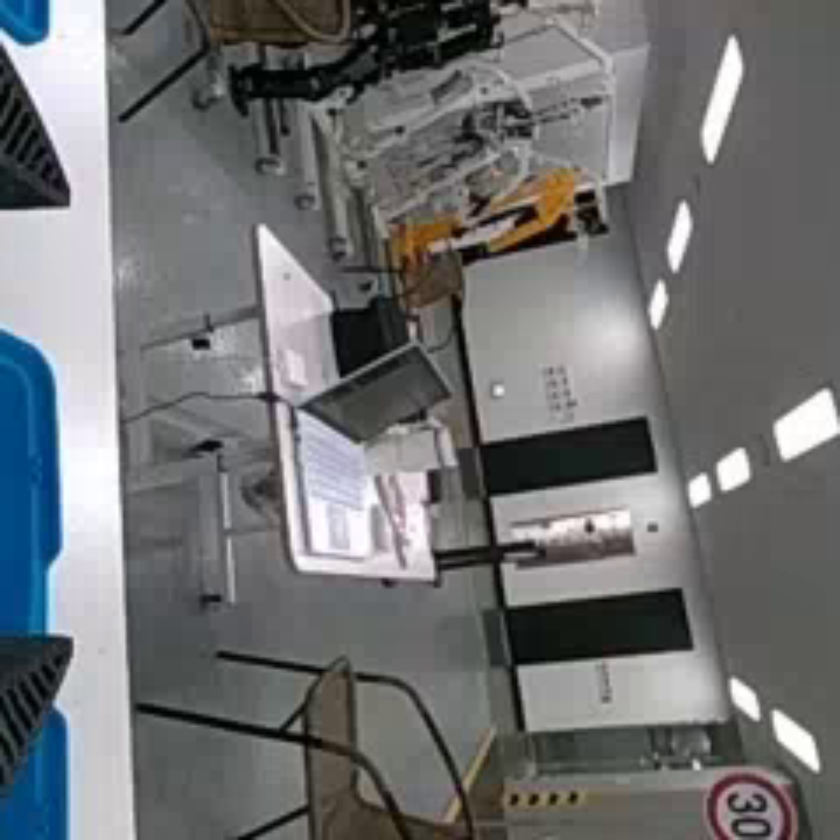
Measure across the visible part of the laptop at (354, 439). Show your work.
Actual size ~ 34.0 cm
Endpoints: (309, 539), (395, 352)
Apparent size = sqrt((395 - 309)**2 + (539 - 352)**2) = 206 px
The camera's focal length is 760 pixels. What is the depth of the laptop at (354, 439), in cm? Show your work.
Distance = focal length * actual size / apparent size = 760 * 34.0 / 206 = 125.4 cm
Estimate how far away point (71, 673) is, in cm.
52.8
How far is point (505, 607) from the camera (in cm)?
852.9
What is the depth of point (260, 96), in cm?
335.7
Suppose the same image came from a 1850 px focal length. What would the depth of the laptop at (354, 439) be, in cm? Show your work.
Distance = focal length * actual size / apparent size = 1850 * 34.0 / 206 = 305.3 cm
